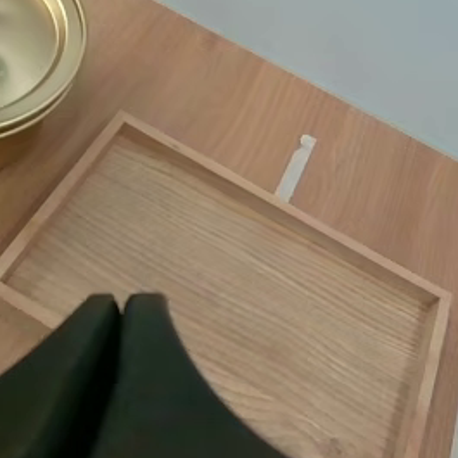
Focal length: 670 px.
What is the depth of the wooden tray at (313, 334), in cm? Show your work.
Actual span ≈ 26.0 cm
Opposite edges: (46, 199), (424, 422)
Span in the image = √((424 − 46)² + (422 − 199)²) = 439 px
Depth = focal length × actual span / span in the image = 670 × 26.0 / 439 = 39.7 cm
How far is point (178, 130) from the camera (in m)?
0.505
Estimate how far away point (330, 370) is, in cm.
40.9
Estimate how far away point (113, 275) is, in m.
0.409
